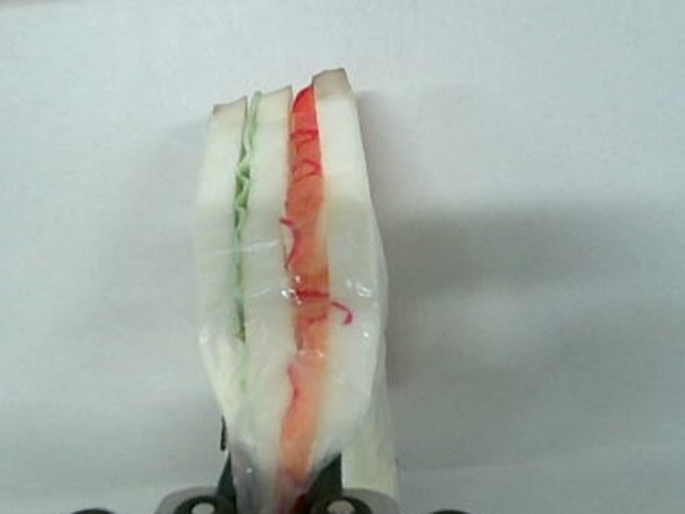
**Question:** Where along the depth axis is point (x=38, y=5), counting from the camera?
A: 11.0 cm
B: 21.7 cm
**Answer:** B

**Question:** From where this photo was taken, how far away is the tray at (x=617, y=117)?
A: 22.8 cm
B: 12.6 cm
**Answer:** A

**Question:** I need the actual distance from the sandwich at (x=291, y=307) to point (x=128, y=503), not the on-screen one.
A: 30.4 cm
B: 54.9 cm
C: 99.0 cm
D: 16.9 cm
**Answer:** D

